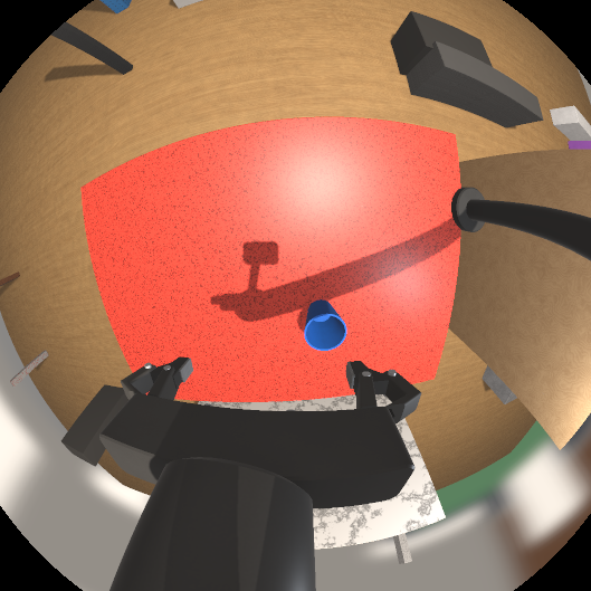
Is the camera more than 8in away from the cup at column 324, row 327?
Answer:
yep
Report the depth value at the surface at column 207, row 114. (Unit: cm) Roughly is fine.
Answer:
79cm
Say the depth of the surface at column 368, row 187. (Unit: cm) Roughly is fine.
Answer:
33cm
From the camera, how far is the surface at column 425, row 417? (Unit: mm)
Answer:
1535mm
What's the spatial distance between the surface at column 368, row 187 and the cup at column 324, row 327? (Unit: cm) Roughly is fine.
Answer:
25cm
